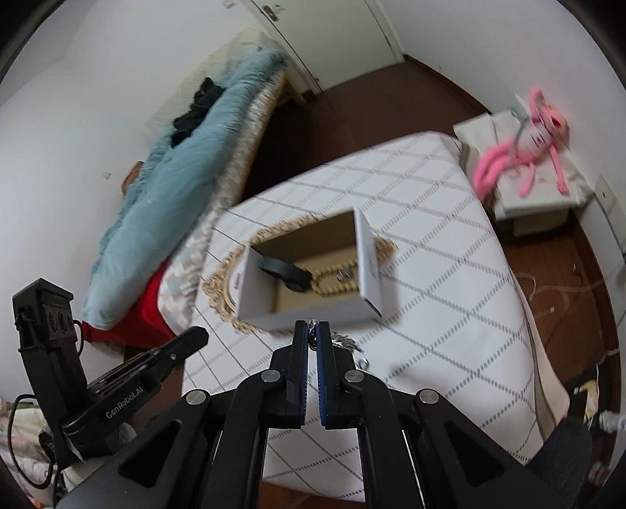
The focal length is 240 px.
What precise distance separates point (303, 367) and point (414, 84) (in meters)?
1.868

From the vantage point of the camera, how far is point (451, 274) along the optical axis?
25.4cm

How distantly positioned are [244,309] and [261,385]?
0.259m

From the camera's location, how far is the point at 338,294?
0.322 metres

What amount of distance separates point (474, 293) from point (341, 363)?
225 millimetres

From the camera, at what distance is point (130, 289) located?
1.660 feet

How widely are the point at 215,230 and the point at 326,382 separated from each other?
585 mm

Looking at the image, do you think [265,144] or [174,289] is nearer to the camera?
[174,289]

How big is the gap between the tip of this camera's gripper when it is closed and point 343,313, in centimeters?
14.2

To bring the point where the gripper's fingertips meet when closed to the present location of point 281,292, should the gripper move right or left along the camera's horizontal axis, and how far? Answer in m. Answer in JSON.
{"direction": "left", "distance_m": 0.047}

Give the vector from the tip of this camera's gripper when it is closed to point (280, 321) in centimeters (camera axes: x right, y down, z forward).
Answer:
(-4.0, 3.4, 17.1)

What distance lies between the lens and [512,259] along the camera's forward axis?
1.806 ft

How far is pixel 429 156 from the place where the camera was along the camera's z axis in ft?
1.134

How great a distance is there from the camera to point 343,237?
0.333m

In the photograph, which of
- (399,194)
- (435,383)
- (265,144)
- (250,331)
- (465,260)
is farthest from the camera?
(265,144)

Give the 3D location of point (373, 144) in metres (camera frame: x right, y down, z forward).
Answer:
(0.326, -0.635, 1.119)

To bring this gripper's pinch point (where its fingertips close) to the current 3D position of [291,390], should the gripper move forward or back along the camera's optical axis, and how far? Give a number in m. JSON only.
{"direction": "back", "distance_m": 0.057}

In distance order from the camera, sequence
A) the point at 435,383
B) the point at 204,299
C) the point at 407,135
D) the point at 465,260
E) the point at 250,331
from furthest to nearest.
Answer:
the point at 407,135 > the point at 204,299 > the point at 250,331 > the point at 465,260 > the point at 435,383

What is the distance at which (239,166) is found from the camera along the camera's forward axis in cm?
78.2

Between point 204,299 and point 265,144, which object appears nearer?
point 204,299

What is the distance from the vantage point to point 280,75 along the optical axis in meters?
1.337

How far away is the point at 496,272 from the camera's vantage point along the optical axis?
22.1 cm

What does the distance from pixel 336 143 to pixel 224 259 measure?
3.603 feet

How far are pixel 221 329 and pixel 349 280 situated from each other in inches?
9.99

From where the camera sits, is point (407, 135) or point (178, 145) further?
point (178, 145)

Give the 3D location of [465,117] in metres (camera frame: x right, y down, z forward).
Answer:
(0.804, -0.772, 0.888)

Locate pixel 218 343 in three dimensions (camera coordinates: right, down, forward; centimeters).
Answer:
(-16.8, 14.0, 39.9)
